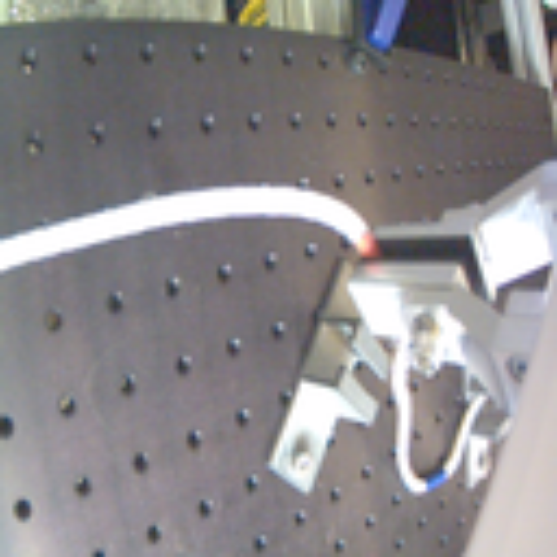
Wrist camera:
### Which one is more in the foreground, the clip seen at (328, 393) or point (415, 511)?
Pretty sure it's the clip seen at (328, 393).

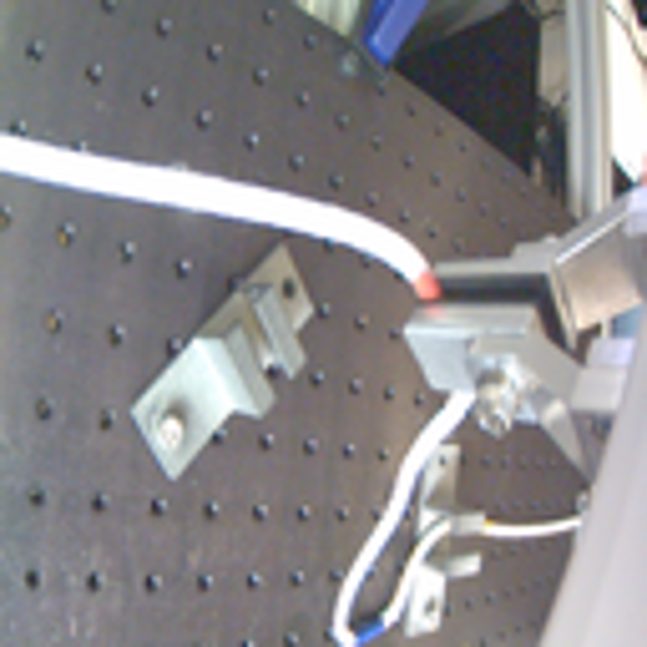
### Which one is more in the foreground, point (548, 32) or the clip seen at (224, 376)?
Pretty sure it's the clip seen at (224, 376).

